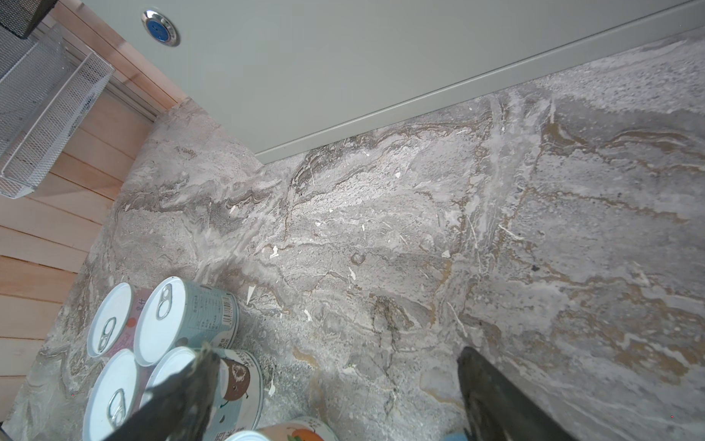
estimated 3D distance, the point at x=440, y=311 to the point at x=498, y=141 (inches) ... 5.5
farther from camera (the point at x=58, y=35 vs the point at x=254, y=394) ... point at x=58, y=35
range to the point at x=440, y=311 (inches) ... 7.5
est. distance the point at x=396, y=254 to the point at x=205, y=213 (inches) ... 12.3
the point at x=498, y=141/the point at x=205, y=213 farther from lens ... point at x=205, y=213
the point at x=254, y=394 to the point at x=58, y=35 straight line (inches) ... 32.0
sensor-to-point at x=396, y=254 distance (inches) ... 8.7
